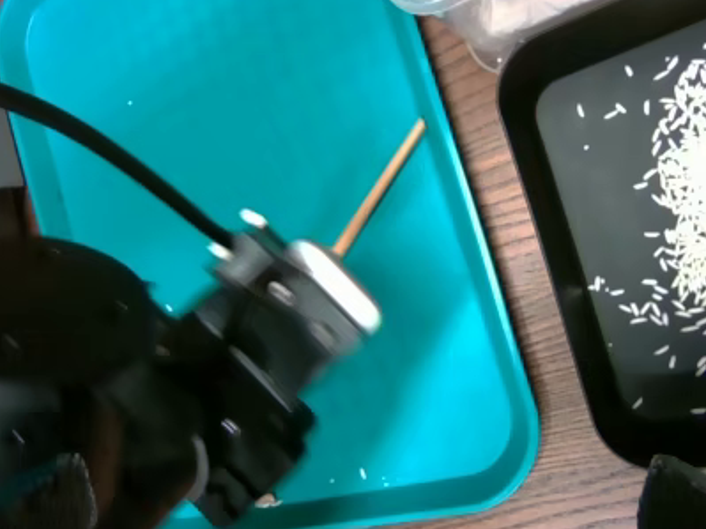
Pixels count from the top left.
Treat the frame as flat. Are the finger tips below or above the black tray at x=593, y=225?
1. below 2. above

1.

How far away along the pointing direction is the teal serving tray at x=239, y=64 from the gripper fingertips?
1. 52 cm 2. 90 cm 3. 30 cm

3.

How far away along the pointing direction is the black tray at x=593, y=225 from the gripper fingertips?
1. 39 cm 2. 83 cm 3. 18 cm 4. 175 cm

3.

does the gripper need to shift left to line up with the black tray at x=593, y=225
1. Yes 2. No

2.

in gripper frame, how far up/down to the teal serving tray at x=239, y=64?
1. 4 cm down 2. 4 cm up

2.

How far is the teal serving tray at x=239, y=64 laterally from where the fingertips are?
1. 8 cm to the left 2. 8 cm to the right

1.

